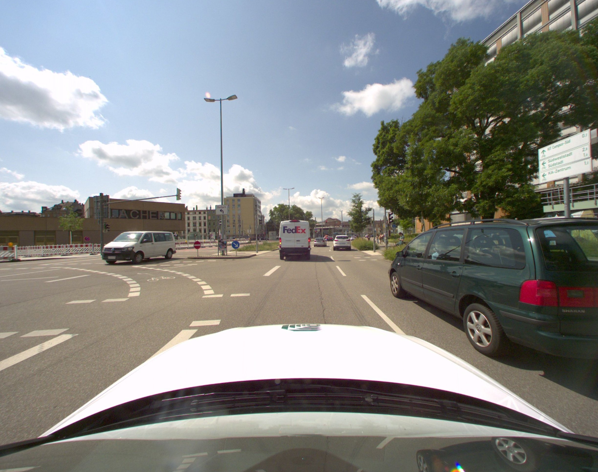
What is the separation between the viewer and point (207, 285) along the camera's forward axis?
7468 millimetres

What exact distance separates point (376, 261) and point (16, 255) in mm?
26005

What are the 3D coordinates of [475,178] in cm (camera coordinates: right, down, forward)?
(1532, -493, 2070)

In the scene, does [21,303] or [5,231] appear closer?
[21,303]

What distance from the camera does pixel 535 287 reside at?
93.9 inches

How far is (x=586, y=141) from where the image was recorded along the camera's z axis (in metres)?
4.31

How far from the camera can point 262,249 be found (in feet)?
85.4

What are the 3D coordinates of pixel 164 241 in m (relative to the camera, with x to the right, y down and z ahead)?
(-9.26, 0.40, 16.29)

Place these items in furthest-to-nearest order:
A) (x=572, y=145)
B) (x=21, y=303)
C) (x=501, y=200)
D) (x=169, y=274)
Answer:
(x=501, y=200)
(x=169, y=274)
(x=21, y=303)
(x=572, y=145)

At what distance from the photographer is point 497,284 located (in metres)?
2.79

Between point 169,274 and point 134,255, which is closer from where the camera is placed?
point 169,274

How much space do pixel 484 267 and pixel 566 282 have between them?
36.4 inches

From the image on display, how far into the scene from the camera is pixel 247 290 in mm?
6692

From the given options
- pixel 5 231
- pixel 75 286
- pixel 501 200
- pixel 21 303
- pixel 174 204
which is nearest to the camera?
pixel 21 303

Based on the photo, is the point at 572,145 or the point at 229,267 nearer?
the point at 572,145

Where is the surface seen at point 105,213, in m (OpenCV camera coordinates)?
(-19.63, -2.23, 23.96)

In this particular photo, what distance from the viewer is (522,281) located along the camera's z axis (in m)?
2.49

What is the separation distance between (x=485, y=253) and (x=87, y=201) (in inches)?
1718

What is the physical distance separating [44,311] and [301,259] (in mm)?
12092

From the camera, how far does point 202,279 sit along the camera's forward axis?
330 inches

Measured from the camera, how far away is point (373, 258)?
1576cm

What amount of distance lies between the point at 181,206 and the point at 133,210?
7.24 m

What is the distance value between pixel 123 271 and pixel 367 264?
11787mm
